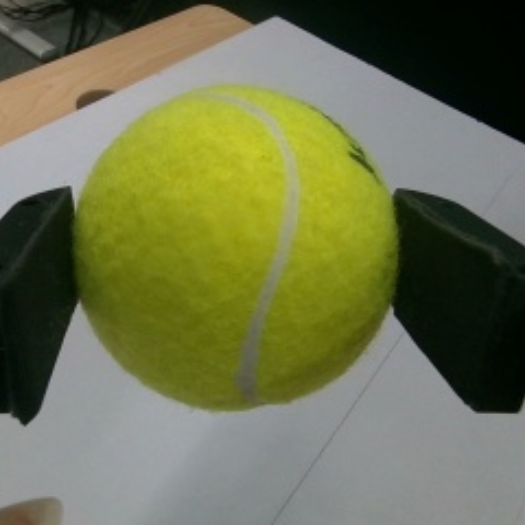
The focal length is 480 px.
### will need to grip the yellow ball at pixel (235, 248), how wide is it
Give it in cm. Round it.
I'd say 6 cm.

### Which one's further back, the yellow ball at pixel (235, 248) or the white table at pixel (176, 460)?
I think the white table.

